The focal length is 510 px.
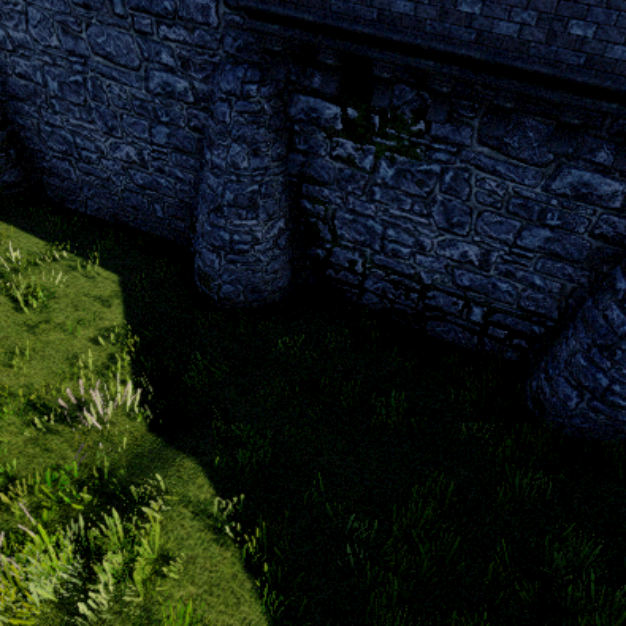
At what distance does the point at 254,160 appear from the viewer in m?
9.78

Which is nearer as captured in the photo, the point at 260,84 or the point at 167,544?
the point at 167,544

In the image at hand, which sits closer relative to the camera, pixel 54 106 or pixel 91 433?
pixel 91 433

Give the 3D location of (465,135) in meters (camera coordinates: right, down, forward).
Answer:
(2.60, -3.04, 8.24)

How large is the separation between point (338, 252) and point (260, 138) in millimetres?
3156

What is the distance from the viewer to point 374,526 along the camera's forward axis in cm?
730

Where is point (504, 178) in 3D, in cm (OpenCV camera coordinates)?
(335, -236, 843)

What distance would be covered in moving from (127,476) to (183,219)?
22.7 ft

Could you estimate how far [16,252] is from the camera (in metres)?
12.2

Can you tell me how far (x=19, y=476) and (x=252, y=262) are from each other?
17.8ft

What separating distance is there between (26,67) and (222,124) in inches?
237

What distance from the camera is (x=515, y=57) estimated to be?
6.65 m

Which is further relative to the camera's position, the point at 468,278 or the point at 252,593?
the point at 468,278

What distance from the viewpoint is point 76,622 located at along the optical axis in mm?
6135

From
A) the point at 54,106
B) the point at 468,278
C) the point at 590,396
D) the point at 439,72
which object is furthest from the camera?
the point at 54,106

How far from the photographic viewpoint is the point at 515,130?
307 inches

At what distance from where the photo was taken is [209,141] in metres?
10.0

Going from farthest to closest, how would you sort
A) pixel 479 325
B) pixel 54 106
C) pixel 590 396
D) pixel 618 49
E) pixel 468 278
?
pixel 54 106 > pixel 479 325 > pixel 468 278 > pixel 590 396 > pixel 618 49

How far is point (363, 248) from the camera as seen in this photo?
11005 millimetres

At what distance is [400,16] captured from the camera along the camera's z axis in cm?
700

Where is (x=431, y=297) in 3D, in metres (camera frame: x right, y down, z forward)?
(2.64, -0.39, 11.05)

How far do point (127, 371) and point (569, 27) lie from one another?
9.59 meters

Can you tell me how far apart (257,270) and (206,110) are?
3524 millimetres
